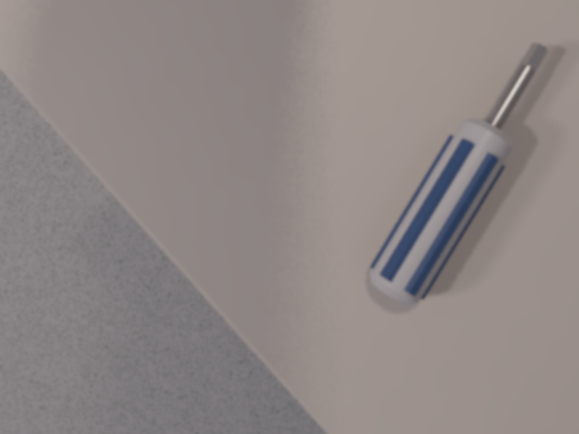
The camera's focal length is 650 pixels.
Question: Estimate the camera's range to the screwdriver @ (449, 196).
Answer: 244 millimetres.

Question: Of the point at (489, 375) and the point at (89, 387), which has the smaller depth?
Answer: The point at (489, 375).

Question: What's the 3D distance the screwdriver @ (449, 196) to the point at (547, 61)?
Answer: 74 millimetres.

